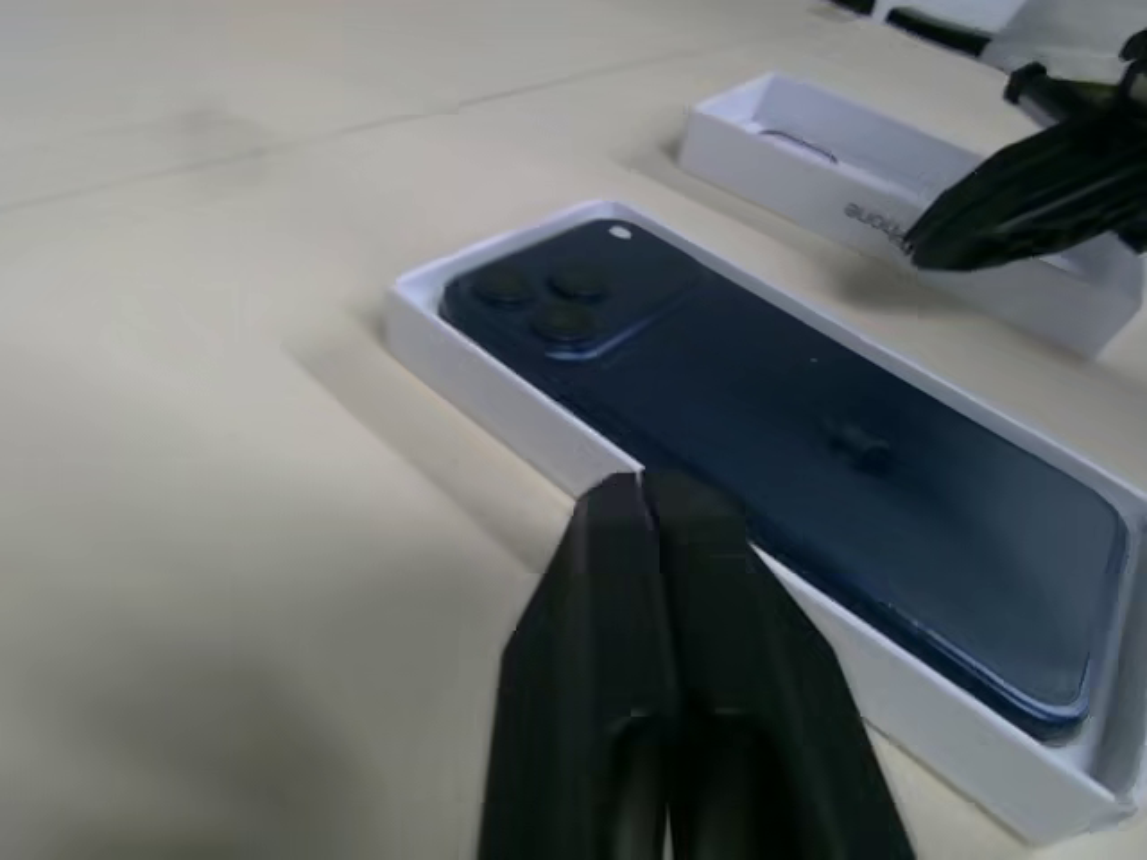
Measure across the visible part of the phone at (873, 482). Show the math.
Real span ~ 15.3 cm
Edges: (533, 247), (1105, 642)
Span in pixels = sqrt((1105 - 533)**2 + (642 - 247)**2) = 695 px
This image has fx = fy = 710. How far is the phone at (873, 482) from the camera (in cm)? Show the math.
Depth = focal length * real span / span in pixels = 710 * 15.3 / 695 = 15.6 cm
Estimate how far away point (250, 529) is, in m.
0.127
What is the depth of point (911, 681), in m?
0.119
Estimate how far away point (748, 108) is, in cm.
32.6
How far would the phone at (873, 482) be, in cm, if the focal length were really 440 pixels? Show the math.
Depth = focal length * real span / span in pixels = 440 * 15.3 / 695 = 9.7 cm
